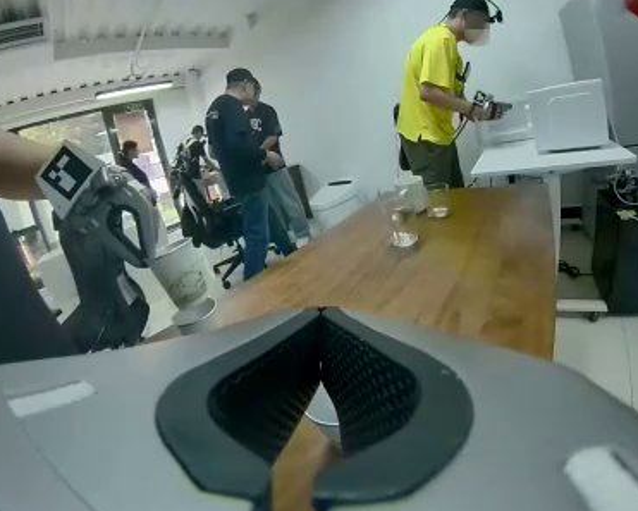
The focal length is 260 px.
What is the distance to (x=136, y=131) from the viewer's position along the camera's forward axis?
3.83m

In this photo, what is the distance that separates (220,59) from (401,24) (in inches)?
123.30

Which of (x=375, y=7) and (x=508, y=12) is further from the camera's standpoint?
(x=375, y=7)

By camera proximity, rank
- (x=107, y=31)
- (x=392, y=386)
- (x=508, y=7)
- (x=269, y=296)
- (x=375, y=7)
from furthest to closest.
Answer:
1. (x=107, y=31)
2. (x=375, y=7)
3. (x=508, y=7)
4. (x=269, y=296)
5. (x=392, y=386)

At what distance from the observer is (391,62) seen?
1.75 meters

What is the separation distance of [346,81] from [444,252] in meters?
2.31

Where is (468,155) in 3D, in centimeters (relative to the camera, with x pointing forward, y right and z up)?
(177.5, 119.9, 73.2)

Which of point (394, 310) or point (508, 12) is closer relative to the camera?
point (394, 310)

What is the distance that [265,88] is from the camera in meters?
2.88

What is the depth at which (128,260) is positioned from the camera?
326 mm

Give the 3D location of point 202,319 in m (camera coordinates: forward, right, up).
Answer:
(0.376, -0.169, -0.099)

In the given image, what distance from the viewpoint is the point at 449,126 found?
1090 mm

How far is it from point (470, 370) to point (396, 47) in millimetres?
2425

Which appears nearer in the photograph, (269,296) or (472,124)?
(269,296)

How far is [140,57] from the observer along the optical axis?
2.58 m

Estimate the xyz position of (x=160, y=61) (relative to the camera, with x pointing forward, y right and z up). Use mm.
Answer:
(2943, -2580, 2879)

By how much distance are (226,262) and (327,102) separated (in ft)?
6.39

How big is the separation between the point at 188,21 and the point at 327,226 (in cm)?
311.1

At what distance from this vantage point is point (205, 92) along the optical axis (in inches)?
153.87

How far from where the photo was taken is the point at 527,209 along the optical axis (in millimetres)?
542

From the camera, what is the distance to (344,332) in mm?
101

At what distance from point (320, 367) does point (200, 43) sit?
4237 millimetres

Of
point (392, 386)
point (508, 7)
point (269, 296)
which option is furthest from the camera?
point (508, 7)
